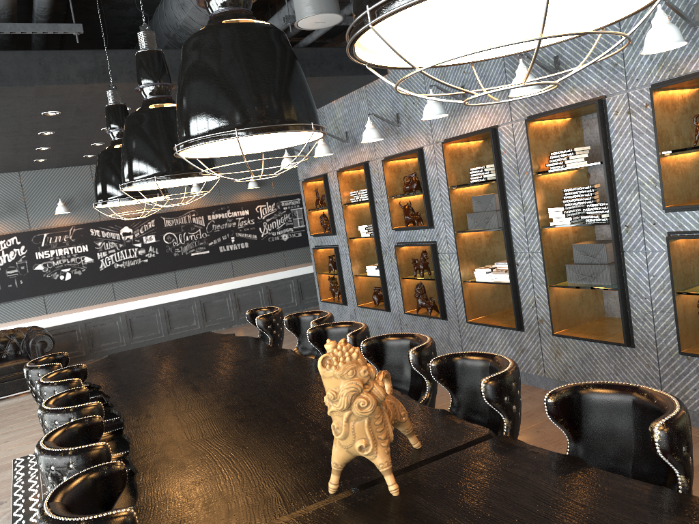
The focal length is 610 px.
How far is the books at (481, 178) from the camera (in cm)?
571.8
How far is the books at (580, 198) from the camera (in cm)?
478.3
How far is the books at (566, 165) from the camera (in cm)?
485.2
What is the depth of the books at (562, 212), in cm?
487.7
